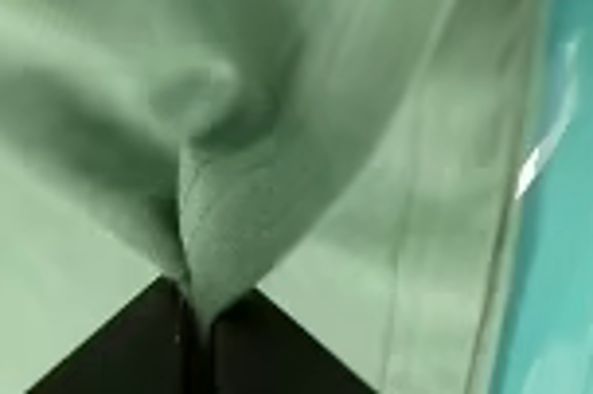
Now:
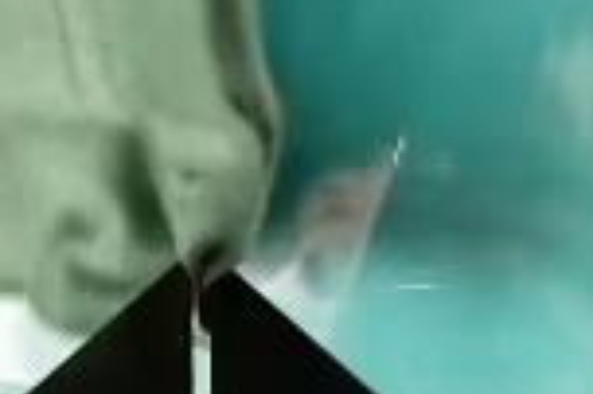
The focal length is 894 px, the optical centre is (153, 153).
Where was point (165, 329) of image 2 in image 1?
on the gripper
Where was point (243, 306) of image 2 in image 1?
on the gripper
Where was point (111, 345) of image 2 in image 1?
on the gripper
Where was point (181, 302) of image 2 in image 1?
on the gripper
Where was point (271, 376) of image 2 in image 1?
on the gripper
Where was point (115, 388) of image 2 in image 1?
on the gripper
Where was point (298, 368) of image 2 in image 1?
on the gripper
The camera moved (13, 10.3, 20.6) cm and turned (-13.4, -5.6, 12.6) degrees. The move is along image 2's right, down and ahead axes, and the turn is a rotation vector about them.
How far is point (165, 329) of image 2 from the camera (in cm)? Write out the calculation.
Match in image 1: it moves with the camera, so can't triangulate
Estimated depth ≈ 13.5 cm
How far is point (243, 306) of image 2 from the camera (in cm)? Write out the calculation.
Match in image 1: it moves with the camera, so can't triangulate
Estimated depth ≈ 14.4 cm
